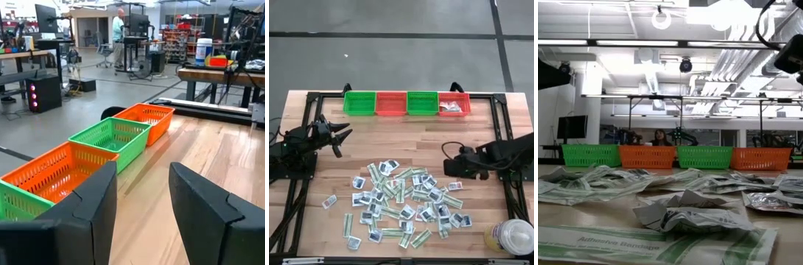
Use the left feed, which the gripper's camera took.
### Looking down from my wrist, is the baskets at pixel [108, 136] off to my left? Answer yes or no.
Yes

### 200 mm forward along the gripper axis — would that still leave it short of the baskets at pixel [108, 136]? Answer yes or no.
Yes

